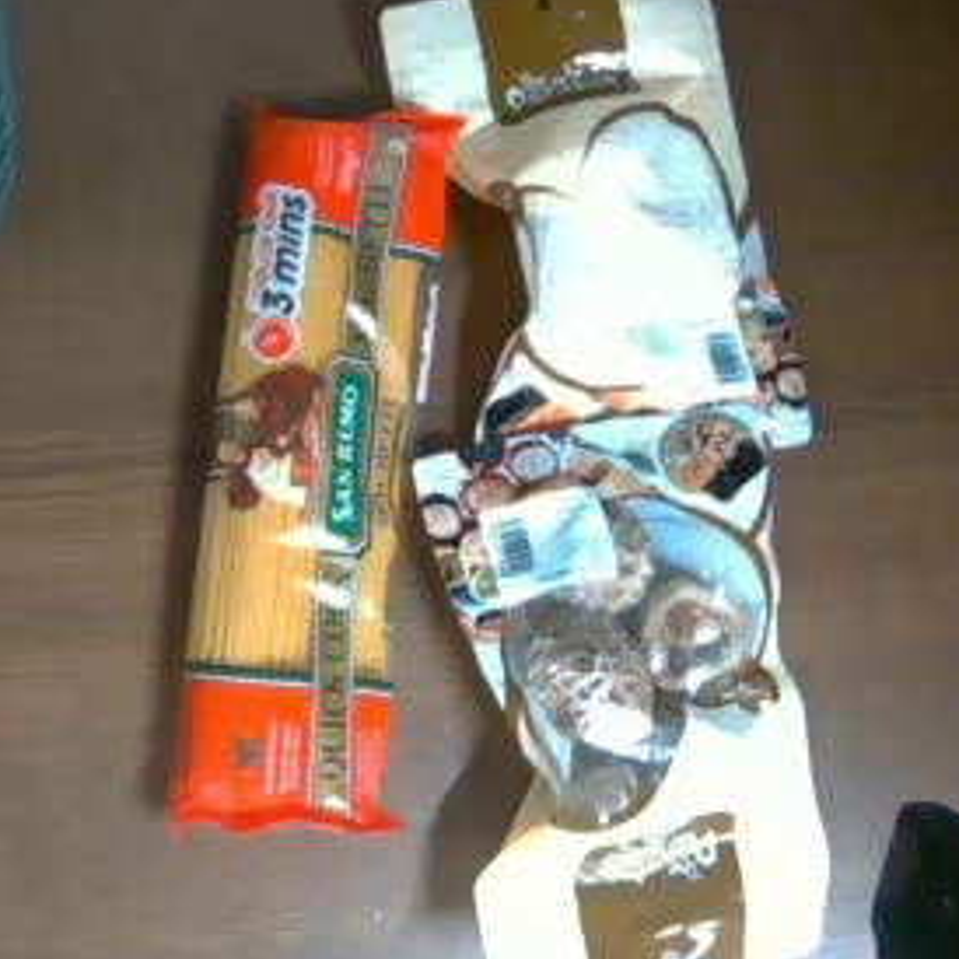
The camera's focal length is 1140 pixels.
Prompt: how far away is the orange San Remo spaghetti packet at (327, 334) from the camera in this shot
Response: Looks like 458 mm.

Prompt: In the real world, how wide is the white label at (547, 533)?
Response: About 49 mm.

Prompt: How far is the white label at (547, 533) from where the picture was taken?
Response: Maybe 465 mm.

